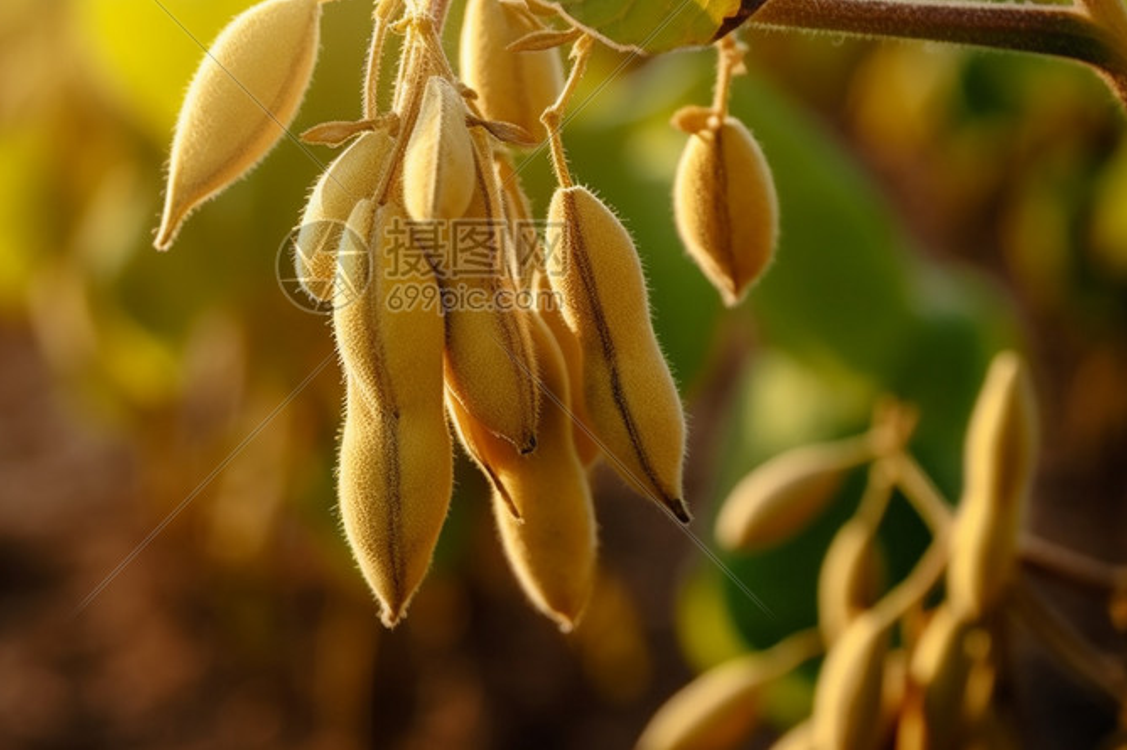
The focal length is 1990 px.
Could you estimate how far the fuzzy soybean pod near [390, 405] is from the camera? (Unit: meters) Round it. Answer in JSON.
Answer: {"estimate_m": 0.23}
Could you estimate how far point [739, 250] is from the camera? (Unit: meters) Round it. Answer in JSON.
Answer: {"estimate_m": 0.27}
Could you estimate how far the cluster of soybean pod near [454, 321] is from the camera? (Unit: meters) Round it. Answer in JSON.
Answer: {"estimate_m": 0.23}
Could you estimate how far point [211, 167] is from the camera? (Unit: meters) Round it. Answer in JSON.
Answer: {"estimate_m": 0.24}
Could you estimate how far point [269, 86] is from the camera? (Unit: meters) Round it. Answer in JSON.
Answer: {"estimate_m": 0.24}
Could you estimate how far point [405, 294] is from the camera? (Unit: meters) Round it. Answer in JSON.
Answer: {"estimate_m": 0.22}
